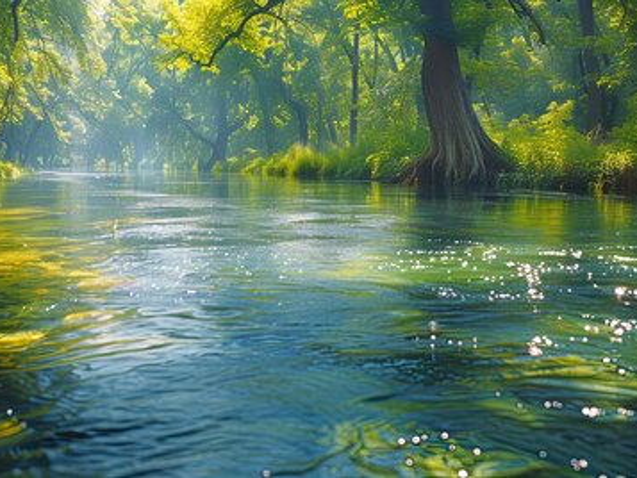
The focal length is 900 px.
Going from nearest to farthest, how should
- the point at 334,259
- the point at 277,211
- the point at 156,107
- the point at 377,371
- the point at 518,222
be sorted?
the point at 377,371, the point at 334,259, the point at 518,222, the point at 277,211, the point at 156,107

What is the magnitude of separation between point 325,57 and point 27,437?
52513 millimetres

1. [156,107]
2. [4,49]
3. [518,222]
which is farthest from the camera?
[156,107]

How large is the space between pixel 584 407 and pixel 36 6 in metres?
34.6

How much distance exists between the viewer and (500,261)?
23.2 feet

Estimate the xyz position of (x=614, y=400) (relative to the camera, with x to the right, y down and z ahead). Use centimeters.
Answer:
(97, 53, 302)

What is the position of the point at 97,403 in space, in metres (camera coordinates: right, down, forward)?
(-0.74, 0.55, 2.95)

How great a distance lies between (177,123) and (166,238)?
65.3 metres

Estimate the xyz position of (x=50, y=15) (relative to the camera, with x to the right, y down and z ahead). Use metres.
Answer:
(-10.31, -8.63, 34.05)

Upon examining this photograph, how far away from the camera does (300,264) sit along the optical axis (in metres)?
6.78

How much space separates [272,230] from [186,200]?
800cm

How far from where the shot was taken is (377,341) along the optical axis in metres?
3.99

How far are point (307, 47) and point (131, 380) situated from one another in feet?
174

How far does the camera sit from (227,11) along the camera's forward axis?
2738 cm

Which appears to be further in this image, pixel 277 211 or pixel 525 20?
pixel 525 20

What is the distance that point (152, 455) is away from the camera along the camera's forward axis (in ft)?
7.97

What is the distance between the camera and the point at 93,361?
3566 mm

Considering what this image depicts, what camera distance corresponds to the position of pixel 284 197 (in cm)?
1918

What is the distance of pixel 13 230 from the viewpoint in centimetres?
980

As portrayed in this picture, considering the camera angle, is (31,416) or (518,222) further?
(518,222)

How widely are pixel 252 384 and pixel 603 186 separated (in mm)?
18473

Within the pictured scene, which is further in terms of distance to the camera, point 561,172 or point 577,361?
point 561,172

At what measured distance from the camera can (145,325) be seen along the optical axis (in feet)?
14.2
